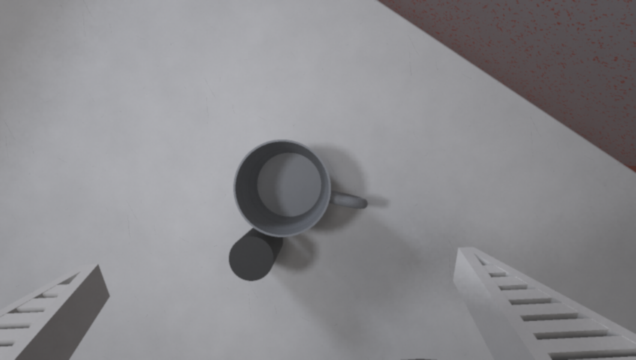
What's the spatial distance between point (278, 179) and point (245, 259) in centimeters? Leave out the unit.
10.4

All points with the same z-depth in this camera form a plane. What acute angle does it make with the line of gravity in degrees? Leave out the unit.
88

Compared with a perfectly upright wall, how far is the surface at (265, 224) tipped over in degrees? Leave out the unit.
5

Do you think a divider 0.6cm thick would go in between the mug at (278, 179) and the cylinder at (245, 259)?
nope

